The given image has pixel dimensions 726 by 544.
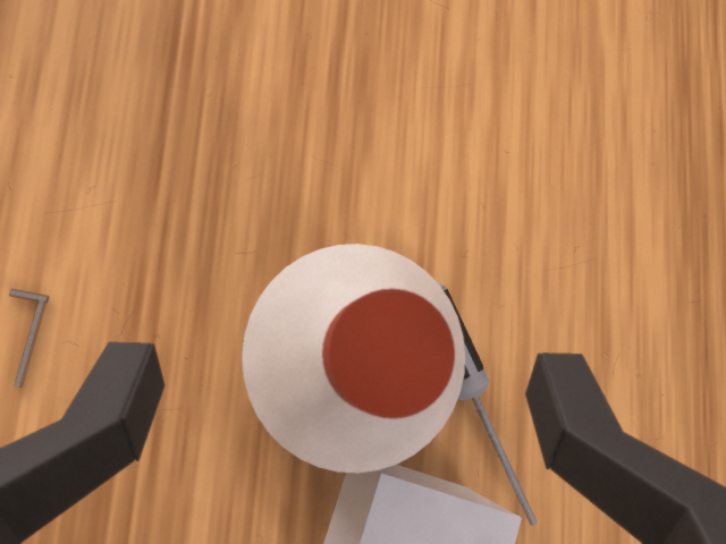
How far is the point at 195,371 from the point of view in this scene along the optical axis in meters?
0.266

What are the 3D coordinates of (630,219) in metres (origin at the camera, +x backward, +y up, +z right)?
(-0.322, 0.029, 0.146)

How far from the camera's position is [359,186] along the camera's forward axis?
294 millimetres

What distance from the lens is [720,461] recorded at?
1.020 feet

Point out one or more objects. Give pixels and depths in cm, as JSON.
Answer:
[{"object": "bottle", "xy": [361, 358], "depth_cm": 13.5}, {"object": "hex key", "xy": [33, 330], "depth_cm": 25.3}]

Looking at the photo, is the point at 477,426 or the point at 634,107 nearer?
the point at 477,426

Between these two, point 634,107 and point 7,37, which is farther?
point 634,107

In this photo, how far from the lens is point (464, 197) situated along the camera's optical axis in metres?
0.305

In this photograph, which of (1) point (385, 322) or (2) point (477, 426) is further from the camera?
(2) point (477, 426)

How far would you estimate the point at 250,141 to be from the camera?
0.941 feet

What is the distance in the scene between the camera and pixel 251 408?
0.880 ft

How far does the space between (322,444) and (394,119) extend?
190 millimetres

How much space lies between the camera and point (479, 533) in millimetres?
222

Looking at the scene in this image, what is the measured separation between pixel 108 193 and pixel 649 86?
29.7 cm

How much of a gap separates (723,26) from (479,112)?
0.563 ft

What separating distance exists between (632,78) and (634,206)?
7.5 centimetres

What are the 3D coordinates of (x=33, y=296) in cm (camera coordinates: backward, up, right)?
(-25.5, -1.1, -14.2)

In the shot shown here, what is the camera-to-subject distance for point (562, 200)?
31.6cm
